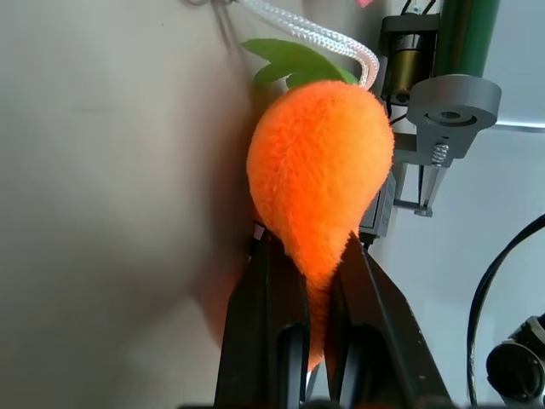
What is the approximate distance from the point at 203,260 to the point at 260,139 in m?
0.041

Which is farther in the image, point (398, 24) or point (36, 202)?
point (398, 24)

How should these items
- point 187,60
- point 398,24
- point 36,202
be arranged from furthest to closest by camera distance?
point 398,24 → point 187,60 → point 36,202

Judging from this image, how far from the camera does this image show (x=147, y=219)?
0.076 m

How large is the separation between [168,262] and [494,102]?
165 mm

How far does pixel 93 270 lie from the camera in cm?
6.8

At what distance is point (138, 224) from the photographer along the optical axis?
2.94 inches

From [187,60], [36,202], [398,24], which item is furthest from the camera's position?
[398,24]

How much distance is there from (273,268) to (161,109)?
4.3cm

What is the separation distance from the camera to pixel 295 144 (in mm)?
67

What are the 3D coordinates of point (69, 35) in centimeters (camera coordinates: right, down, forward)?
(-3.5, -2.9, 5.7)

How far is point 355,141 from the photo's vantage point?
0.216ft

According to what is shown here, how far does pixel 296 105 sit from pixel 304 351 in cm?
4.9

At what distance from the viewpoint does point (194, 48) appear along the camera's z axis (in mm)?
81

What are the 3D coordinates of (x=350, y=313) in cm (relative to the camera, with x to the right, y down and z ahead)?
(1.4, 2.0, 6.1)

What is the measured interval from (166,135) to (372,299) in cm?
5.7

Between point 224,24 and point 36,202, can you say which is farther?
point 224,24

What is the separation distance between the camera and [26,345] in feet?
0.197

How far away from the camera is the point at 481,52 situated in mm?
162

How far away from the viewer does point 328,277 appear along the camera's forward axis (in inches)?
2.65

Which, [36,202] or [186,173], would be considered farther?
[186,173]

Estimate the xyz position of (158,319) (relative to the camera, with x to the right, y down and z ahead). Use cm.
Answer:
(-2.8, 2.9, 8.4)
